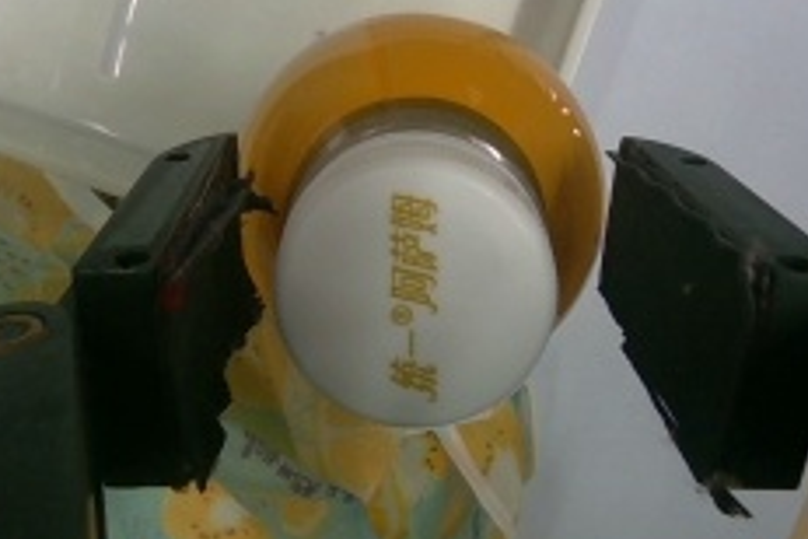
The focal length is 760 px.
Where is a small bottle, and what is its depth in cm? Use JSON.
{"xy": [421, 152], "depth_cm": 8.4}
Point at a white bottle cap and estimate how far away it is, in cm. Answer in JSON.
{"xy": [414, 271], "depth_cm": 8.7}
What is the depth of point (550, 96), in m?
0.106
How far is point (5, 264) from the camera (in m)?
0.154
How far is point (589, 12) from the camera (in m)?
0.208
